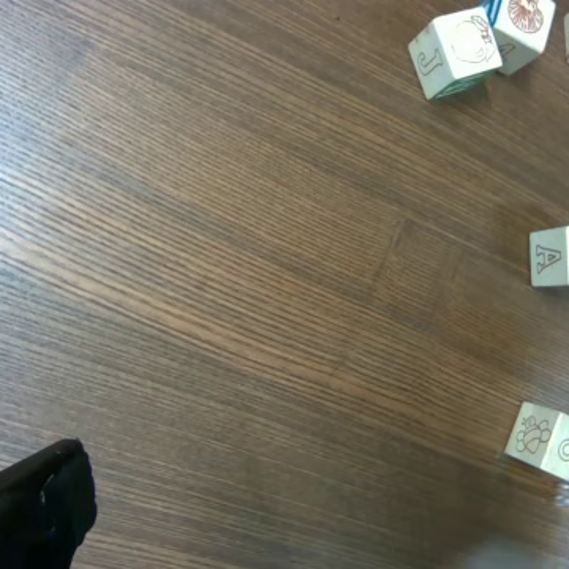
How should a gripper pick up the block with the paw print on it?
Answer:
Close the jaws gently on two opposite flat sides and lift it straight up.
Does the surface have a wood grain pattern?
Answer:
Yes, brown wood grain streaks run across the whole surface.
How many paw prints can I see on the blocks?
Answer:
Just one
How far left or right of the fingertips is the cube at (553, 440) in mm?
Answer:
right by 106
